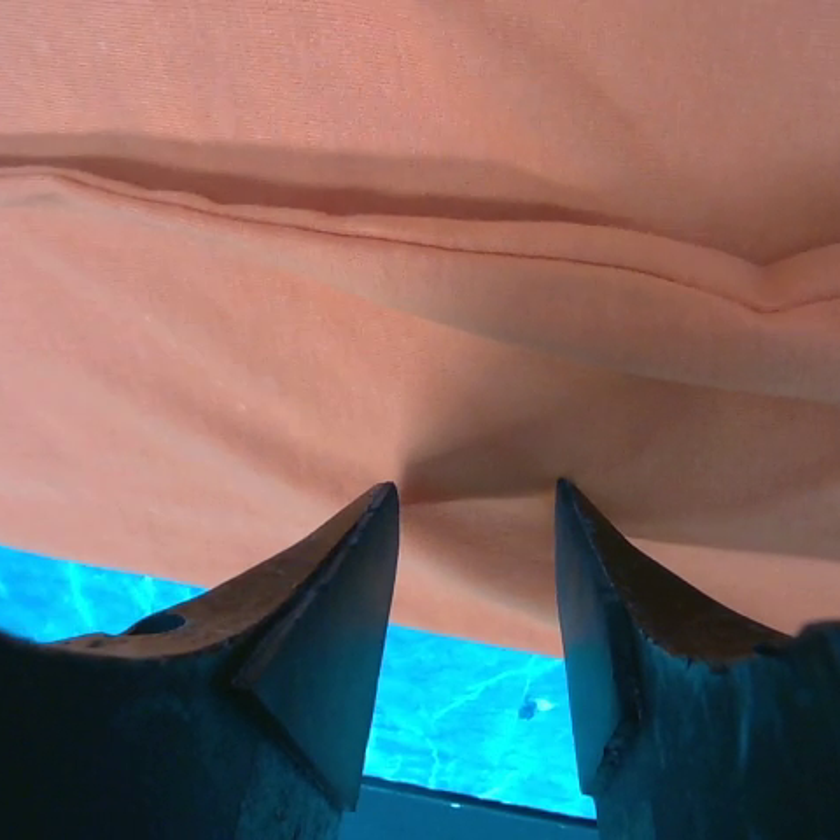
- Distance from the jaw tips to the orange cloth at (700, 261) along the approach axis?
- 10 mm
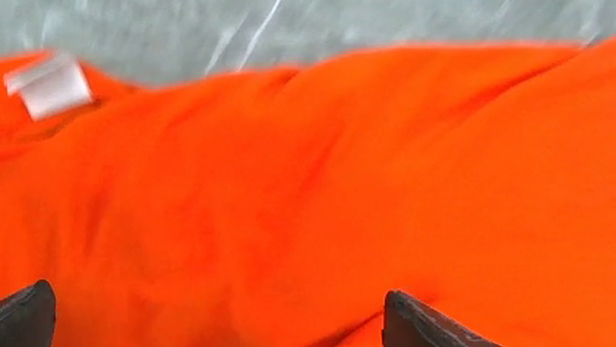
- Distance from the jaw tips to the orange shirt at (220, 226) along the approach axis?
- 86 mm
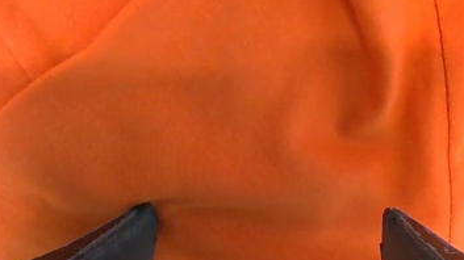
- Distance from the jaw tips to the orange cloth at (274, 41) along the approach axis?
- 34 mm
